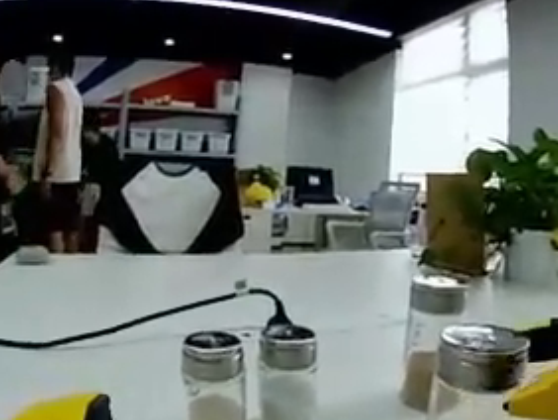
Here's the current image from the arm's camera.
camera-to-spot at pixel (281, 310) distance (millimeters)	540
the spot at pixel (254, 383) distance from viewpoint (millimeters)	392
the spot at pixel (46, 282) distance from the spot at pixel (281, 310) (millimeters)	480
